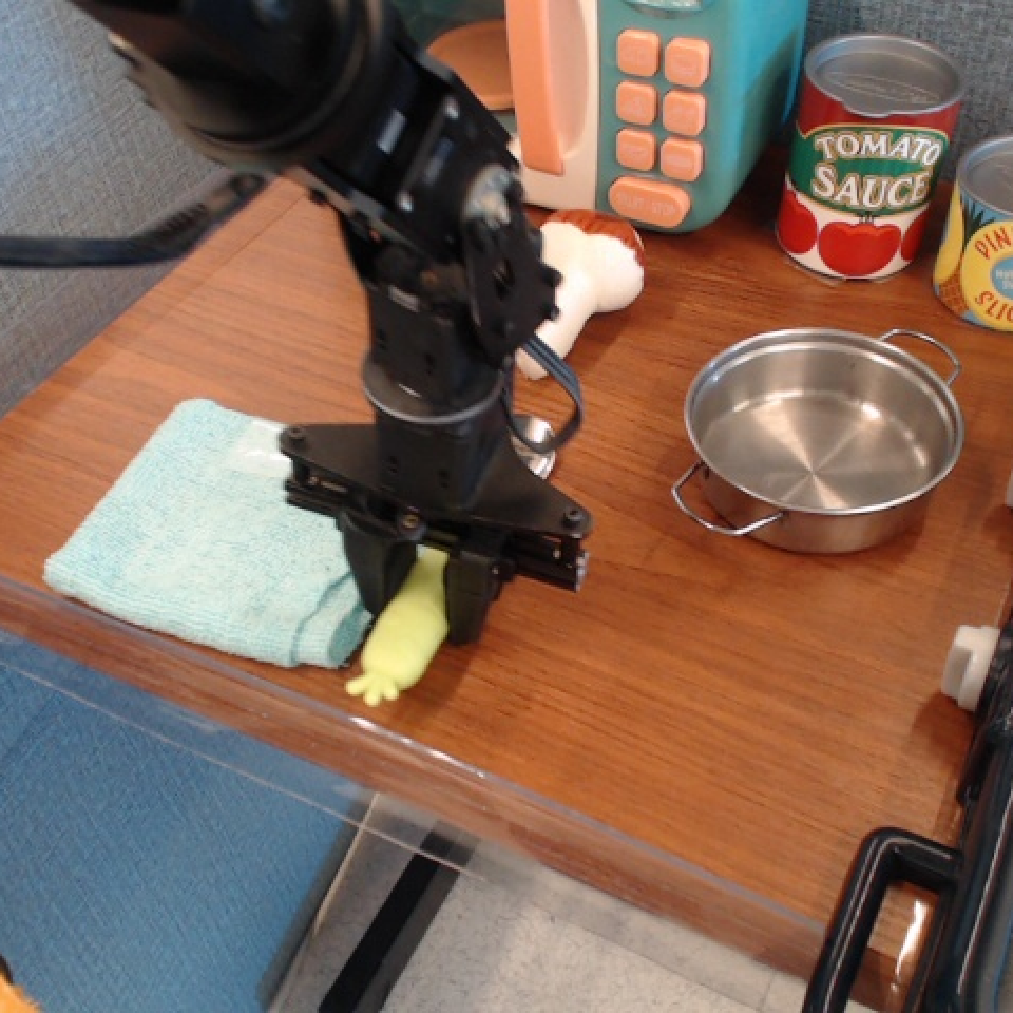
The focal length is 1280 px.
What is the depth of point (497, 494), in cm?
39.9
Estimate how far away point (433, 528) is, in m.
0.412
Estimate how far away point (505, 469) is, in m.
0.407
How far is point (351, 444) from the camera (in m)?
0.409
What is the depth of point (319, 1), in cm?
23.9
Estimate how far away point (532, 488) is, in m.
0.402
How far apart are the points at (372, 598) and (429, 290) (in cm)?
13.3
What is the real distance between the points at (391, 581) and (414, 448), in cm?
7.7
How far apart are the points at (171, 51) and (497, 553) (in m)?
0.201
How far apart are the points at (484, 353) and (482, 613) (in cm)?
10.4
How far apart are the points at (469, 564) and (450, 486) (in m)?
0.031
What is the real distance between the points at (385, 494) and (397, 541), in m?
0.040
